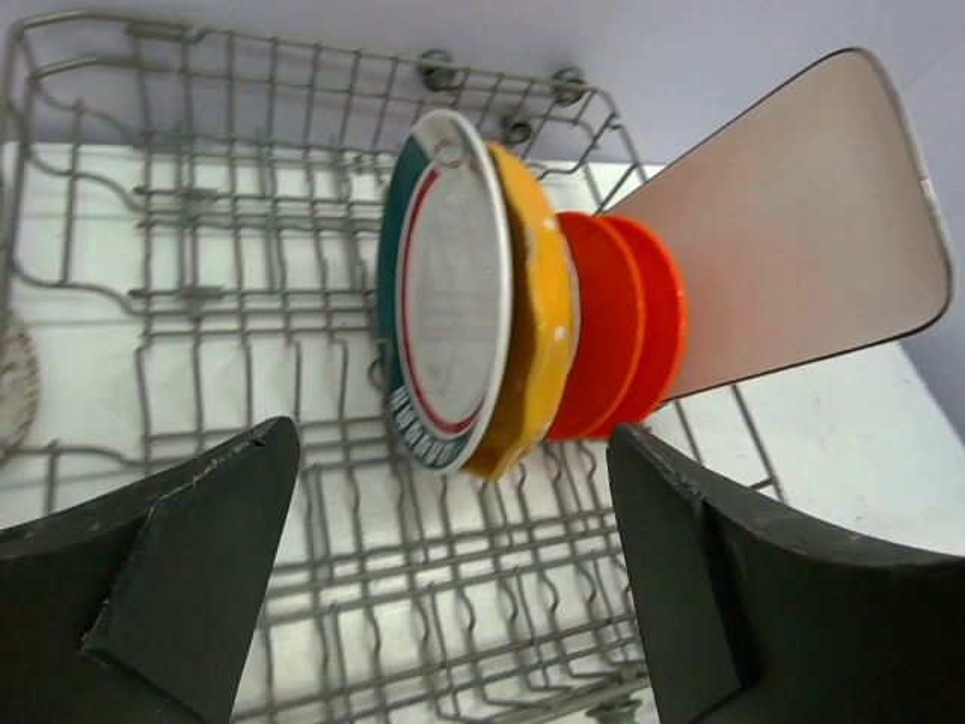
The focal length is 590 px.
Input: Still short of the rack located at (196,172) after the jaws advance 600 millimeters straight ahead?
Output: No
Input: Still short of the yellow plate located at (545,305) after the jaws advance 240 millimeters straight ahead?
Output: No
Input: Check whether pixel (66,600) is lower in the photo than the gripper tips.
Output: Yes.
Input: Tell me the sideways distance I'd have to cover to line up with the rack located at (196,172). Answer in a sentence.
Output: The left/right gap between the gripper fingers and the rack located at (196,172) measures 20.4 centimeters to the left.
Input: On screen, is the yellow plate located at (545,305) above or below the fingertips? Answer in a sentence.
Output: The yellow plate located at (545,305) appears above the fingertips in the photo.
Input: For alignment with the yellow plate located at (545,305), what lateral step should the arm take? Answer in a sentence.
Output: Relative to the jaws, the side-to-side position of the yellow plate located at (545,305) is 3.7 centimeters to the right.
